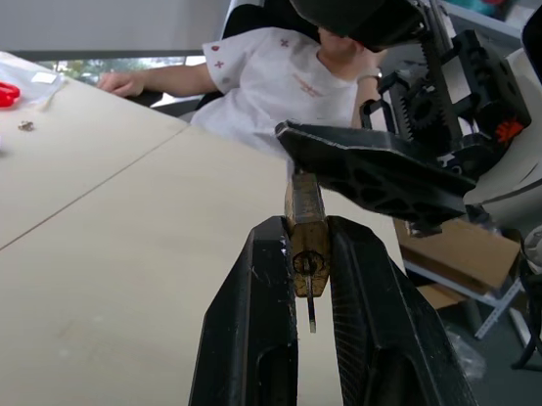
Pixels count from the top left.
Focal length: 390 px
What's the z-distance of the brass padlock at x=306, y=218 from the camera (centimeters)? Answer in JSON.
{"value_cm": 9.5}
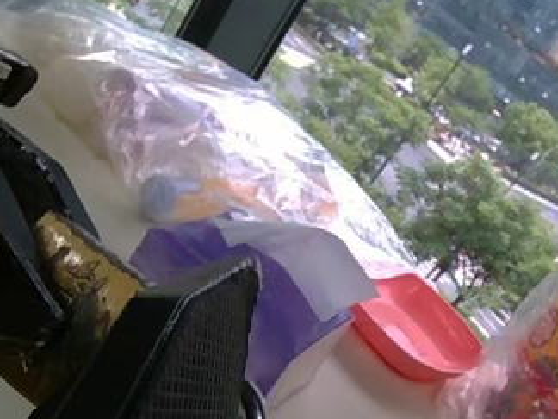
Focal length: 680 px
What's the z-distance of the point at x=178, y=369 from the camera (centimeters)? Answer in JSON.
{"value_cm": 7.2}
